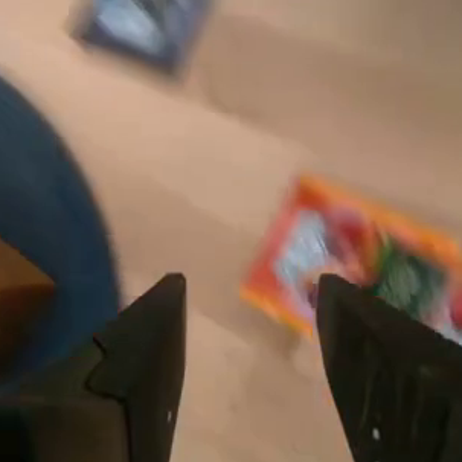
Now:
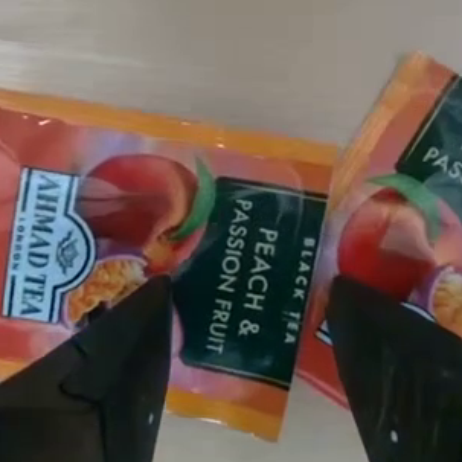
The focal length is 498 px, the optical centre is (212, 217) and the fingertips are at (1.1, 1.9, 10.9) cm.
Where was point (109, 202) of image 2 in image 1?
[337, 239]
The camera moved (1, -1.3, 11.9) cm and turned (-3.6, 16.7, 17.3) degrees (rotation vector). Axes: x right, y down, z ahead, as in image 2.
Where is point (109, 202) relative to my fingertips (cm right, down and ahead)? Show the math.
Match in image 1: (337, 239)
Lens distortion: small
With the camera's turn undone = (337, 239) rotated by (3.6, -16.7, -17.3) degrees = (188, 192)
Shift in x = 188 - 109 = 79 px
Pixels from centre = 188 - 212 = -24 px
Depth = (focal length * move right - pixels from centre * move ahead) / shift = (498 * 1 - (-24) * 11.9) / 79 = (498 - (-285.6)) / 79 = 783.6 / 79 = 9.9 cm
Right of the camera = (x - centre x) * depth / focal length = (109 - 212) * 9.9 / 498 = -2.0 cm
Down from the camera = (y - centre y) * depth / focal length = (202 - 217) * 9.9 / 498 = -0.3 cm
Offset = (right, down, depth) - fingertips = (-2.0, -0.3, 9.9) - (1.1, 1.9, 10.9) = (-3.1, -2.2, -1.0) cm
Between the fingers? no
